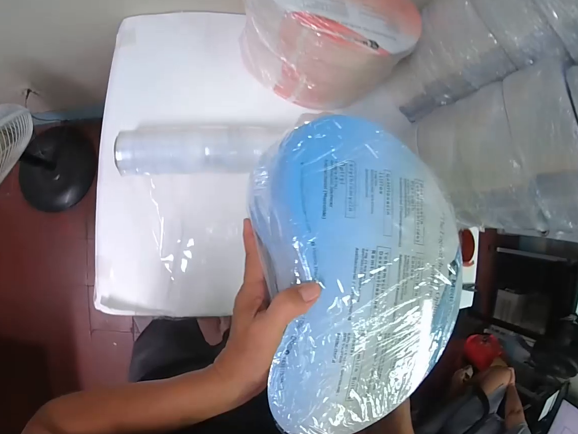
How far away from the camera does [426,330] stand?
10.74 inches

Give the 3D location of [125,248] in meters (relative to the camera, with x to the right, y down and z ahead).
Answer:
(-0.267, 0.047, 0.455)

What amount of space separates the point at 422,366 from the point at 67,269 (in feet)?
4.264

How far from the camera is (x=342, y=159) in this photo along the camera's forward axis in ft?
0.869

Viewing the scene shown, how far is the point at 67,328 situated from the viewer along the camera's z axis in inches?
41.14

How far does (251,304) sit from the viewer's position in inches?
10.42

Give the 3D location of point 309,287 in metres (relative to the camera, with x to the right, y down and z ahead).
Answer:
(0.016, 0.053, 0.231)

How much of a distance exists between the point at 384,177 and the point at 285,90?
1.192ft

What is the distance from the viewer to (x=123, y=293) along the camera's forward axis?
451mm

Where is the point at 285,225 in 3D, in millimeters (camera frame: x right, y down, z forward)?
(-3, 7, 249)

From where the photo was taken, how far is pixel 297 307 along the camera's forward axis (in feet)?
0.725

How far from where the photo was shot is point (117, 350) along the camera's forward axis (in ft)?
3.545

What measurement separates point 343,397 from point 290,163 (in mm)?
205

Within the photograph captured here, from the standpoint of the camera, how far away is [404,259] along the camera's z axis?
27.1cm

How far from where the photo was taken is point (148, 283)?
449 mm

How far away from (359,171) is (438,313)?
161 millimetres

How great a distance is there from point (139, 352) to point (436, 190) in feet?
1.952

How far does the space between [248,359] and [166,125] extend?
41.7 cm
